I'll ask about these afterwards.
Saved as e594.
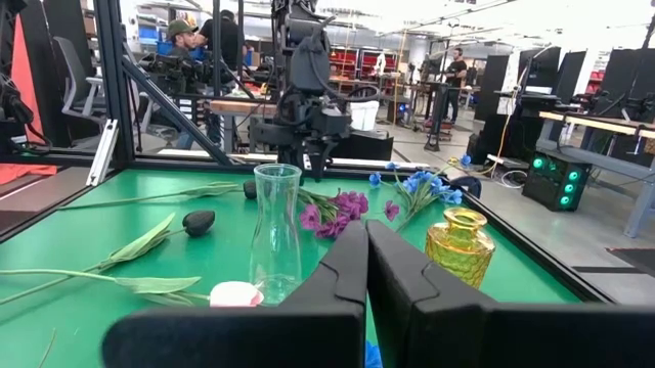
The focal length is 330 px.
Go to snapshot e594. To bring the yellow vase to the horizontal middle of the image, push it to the left.
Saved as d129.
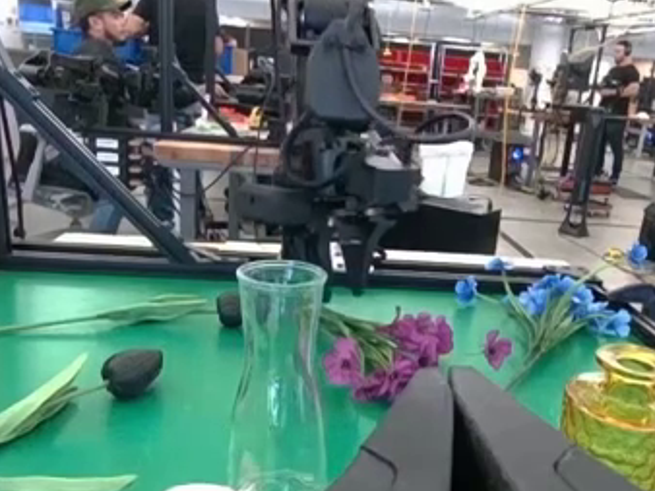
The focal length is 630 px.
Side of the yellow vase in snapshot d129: right.
